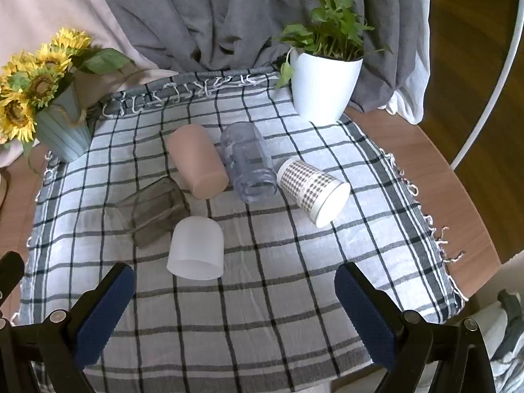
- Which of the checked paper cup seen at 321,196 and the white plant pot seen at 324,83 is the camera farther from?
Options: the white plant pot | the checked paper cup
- the white plant pot
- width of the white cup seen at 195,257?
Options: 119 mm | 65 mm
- 65 mm
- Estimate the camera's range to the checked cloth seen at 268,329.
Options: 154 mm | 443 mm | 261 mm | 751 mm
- 261 mm
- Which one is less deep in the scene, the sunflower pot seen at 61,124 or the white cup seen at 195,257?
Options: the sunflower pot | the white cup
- the white cup
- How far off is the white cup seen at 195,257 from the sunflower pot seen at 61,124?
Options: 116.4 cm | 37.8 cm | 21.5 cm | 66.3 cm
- 37.8 cm
